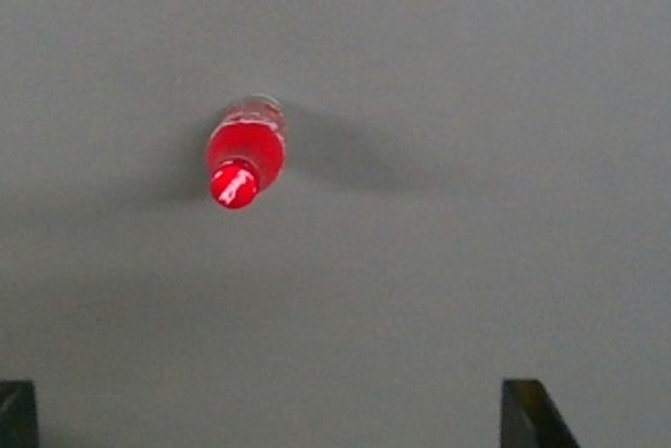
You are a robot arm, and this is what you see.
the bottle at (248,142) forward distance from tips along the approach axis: 13.8 inches
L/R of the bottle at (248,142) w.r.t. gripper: left
